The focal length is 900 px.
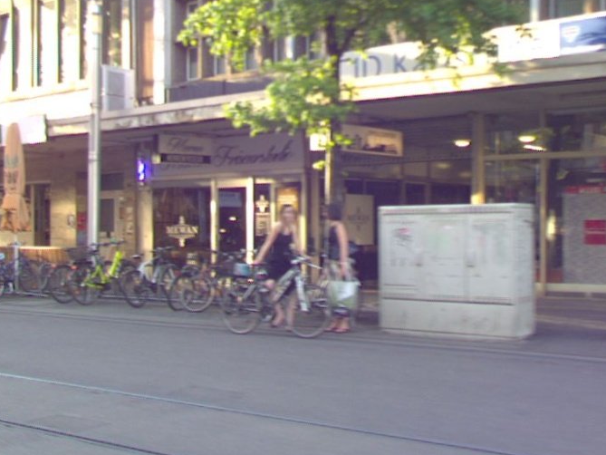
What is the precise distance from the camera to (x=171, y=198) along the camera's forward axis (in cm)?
2251

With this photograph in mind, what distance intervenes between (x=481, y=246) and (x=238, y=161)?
10.0 meters

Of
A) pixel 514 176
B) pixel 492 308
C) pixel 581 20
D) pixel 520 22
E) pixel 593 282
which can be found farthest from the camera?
pixel 514 176

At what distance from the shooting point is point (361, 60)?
53.6ft

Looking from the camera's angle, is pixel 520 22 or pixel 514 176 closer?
pixel 520 22

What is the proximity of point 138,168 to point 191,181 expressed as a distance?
1776mm

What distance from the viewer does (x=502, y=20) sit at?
38.6ft

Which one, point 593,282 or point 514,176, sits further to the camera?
point 514,176

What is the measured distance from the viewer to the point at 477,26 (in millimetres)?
14054

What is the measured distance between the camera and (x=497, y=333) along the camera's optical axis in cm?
1097

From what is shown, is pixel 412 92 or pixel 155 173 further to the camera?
pixel 155 173

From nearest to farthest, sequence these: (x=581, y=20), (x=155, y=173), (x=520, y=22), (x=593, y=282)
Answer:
(x=520, y=22), (x=581, y=20), (x=593, y=282), (x=155, y=173)

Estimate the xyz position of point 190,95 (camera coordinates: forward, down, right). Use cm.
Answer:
(2075, -293, -255)

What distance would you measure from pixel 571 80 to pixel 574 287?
4194mm

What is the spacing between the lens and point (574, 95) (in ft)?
47.4

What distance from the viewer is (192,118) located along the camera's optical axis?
1730 centimetres

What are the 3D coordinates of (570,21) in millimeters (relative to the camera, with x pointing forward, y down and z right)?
(13841, -3100, 4143)

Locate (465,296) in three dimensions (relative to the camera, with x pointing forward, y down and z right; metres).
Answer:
(11.24, 0.84, 2.04)

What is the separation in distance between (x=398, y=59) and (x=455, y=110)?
143cm

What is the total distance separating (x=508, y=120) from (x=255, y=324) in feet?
24.0

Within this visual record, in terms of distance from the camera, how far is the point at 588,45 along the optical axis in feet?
44.8

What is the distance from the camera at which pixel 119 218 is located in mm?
23534

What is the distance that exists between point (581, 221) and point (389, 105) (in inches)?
153
